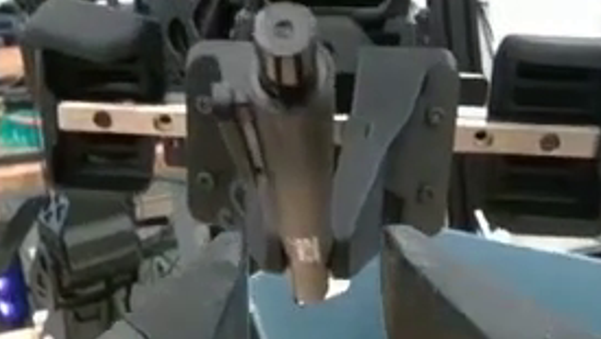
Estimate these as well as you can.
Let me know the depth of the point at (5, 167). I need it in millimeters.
around 1936 millimeters
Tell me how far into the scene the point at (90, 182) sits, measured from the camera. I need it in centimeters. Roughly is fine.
around 24 centimeters
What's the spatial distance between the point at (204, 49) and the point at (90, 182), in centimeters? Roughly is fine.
around 7 centimeters
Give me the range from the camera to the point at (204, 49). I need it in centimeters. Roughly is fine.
around 21 centimeters
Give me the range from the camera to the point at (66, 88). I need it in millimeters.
around 230 millimeters
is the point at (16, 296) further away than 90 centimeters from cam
yep
